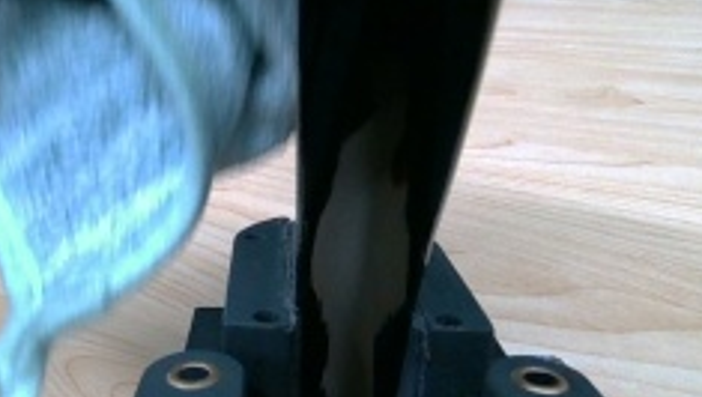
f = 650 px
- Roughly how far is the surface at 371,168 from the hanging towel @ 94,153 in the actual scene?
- 8.3 centimetres
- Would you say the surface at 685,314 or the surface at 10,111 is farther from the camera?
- The surface at 685,314
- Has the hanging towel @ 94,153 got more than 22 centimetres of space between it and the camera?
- No
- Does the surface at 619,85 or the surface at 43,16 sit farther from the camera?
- The surface at 619,85
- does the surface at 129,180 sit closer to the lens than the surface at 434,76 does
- No
